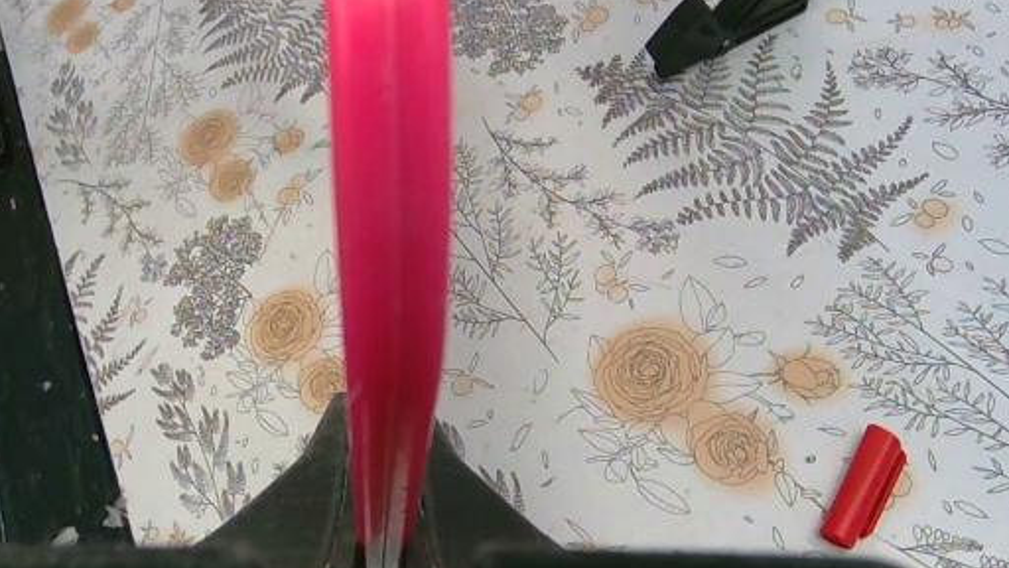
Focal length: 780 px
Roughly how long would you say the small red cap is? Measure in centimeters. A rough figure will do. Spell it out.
Four centimetres
